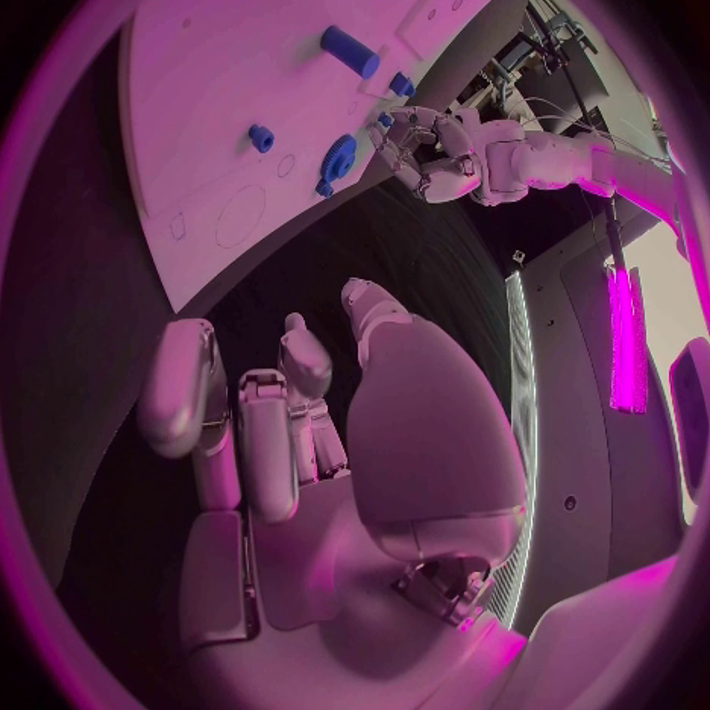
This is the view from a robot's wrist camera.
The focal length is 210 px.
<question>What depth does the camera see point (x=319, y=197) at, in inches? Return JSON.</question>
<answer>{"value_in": 11.6}</answer>
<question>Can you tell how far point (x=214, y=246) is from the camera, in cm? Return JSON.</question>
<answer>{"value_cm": 16.6}</answer>
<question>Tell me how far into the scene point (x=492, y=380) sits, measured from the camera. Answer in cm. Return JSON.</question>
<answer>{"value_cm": 157.2}</answer>
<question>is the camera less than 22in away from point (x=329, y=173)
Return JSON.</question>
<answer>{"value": true}</answer>
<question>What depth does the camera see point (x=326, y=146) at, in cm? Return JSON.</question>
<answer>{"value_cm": 19.9}</answer>
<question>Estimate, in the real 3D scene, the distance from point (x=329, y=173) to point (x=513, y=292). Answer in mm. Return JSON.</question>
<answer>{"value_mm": 3241}</answer>
